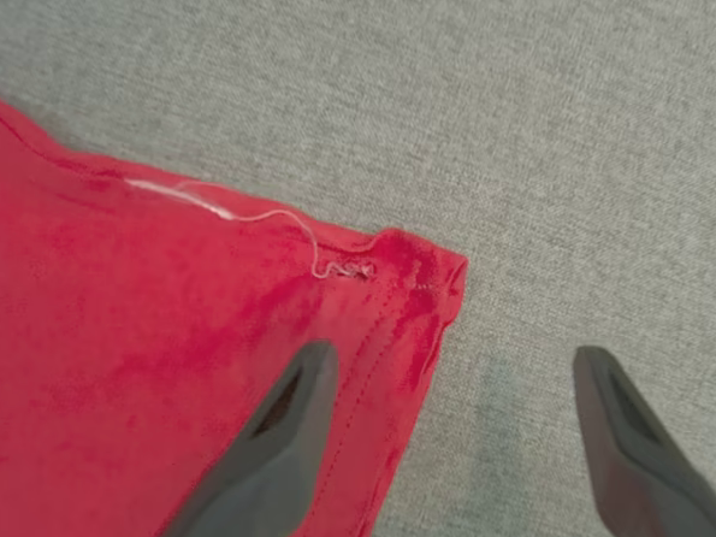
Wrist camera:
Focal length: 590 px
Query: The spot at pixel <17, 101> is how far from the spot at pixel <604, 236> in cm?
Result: 16.3
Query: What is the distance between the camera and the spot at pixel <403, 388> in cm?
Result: 15.6
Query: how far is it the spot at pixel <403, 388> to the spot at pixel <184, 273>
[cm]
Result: 6.4
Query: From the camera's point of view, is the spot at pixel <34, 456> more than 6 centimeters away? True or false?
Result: true
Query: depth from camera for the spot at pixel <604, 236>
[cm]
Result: 16.3
